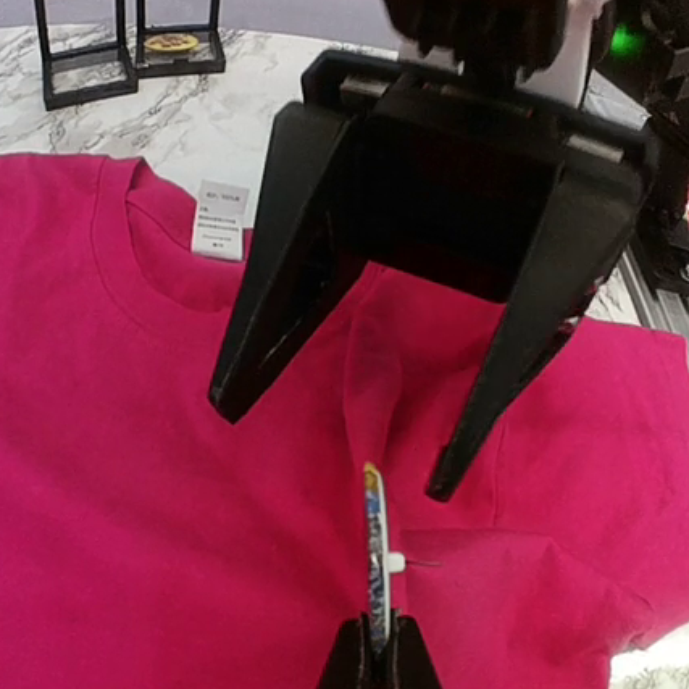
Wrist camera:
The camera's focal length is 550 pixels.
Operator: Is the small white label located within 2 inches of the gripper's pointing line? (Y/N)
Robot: N
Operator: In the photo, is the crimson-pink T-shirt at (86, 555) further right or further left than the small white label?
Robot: left
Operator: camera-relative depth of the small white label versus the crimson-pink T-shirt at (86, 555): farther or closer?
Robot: farther
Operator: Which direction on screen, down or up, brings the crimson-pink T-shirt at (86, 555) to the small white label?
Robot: up
